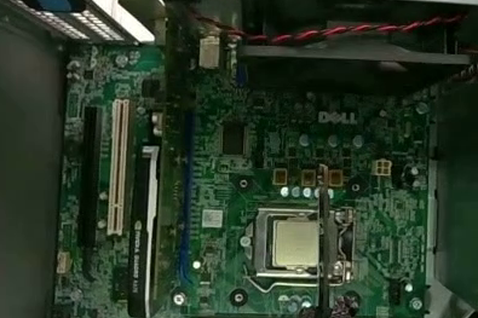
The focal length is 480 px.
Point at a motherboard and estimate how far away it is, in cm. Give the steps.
Position in the image: (195, 171)
Opposite edges: (59, 228), (423, 234)
Span in the image = √((423 - 59)² + (234 - 228)²) = 364 px
Real span ≈ 24.2 cm
Depth = focal length · real span / span in the image = 480 · 24.2 / 364 = 31.9 cm
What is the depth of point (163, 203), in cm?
25.1
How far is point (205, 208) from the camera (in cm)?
31.9
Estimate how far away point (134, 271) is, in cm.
24.5
